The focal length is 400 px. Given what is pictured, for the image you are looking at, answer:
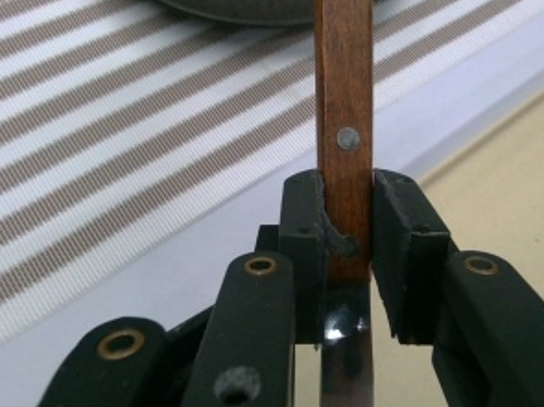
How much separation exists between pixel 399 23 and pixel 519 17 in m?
0.086

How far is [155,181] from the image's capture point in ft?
0.641

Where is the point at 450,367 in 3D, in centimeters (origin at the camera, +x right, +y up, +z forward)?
(3.3, -3.0, 7.1)

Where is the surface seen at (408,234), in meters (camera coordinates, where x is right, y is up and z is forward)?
(0.026, -0.006, 0.074)

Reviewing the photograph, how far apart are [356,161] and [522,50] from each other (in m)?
0.220

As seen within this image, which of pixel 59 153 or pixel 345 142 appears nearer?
pixel 345 142

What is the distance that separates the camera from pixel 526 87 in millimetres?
231

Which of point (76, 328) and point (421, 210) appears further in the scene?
point (76, 328)

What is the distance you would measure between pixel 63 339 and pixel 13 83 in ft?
0.425

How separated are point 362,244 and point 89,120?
0.163 metres

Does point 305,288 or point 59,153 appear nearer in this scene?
point 305,288

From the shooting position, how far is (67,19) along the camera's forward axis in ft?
0.734

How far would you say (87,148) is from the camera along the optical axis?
199 mm

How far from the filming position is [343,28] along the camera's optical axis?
0.303ft

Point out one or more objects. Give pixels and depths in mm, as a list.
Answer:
- brown wooden handle [343, 96]: 94 mm
- shiny metal blade [343, 356]: 93 mm
- small silver rivet [349, 139]: 95 mm

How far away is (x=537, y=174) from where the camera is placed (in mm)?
210

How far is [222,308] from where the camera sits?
2.47 inches

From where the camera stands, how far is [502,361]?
0.051 metres
